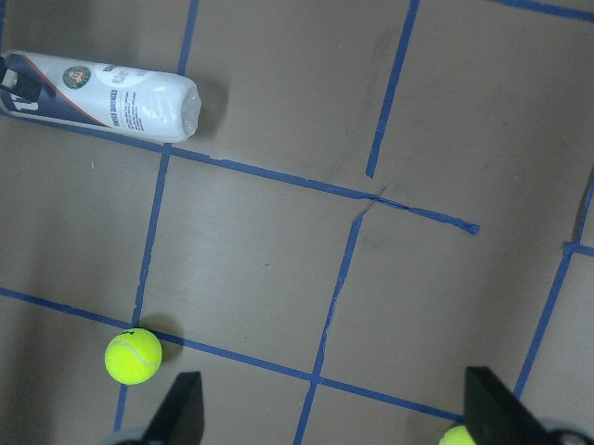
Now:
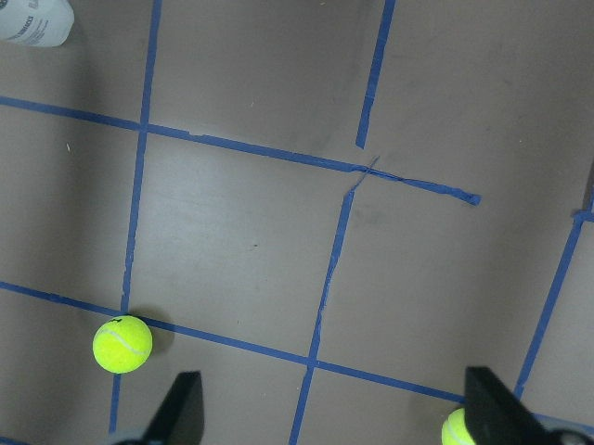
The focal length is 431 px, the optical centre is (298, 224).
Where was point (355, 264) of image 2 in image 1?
[361, 286]
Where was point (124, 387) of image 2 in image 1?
[133, 398]
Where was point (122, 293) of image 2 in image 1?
[134, 306]
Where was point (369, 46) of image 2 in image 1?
[381, 86]
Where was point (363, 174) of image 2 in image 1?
[371, 202]
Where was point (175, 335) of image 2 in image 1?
[184, 348]
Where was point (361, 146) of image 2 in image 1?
[370, 176]
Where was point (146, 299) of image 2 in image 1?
[157, 313]
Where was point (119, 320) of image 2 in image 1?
[132, 332]
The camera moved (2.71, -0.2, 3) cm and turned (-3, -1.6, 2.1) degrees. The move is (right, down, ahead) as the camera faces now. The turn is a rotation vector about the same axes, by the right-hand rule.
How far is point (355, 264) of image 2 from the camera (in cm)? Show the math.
Match in image 1: (361, 286)
Lens distortion: small
Corrected for the turn = (361, 286) rotated by (3, 1.6, -2.1) degrees = (375, 261)
Parallax in x = 375 - 355 = 20 px
Pixels from centre = 375 - 298 = 77 px
Depth = (focal length * move right - pixels from centre * move ahead) / parallax = (431 * 2.71 - 77 * 3) / 20 = (1168.01 - 231) / 20 = 937.01 / 20 = 46.9 cm
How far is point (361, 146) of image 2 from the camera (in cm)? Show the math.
Match in image 1: (370, 176)
Lens distortion: small
Corrected for the turn = (370, 176) rotated by (3, 1.6, -2.1) degrees = (381, 150)
Parallax in x = 381 - 361 = 20 px
Pixels from centre = 381 - 298 = 83 px
Depth = (focal length * move right - pixels from centre * move ahead) / parallax = (431 * 2.71 - 83 * 3) / 20 = (1168.01 - 249) / 20 = 919.01 / 20 = 46.0 cm
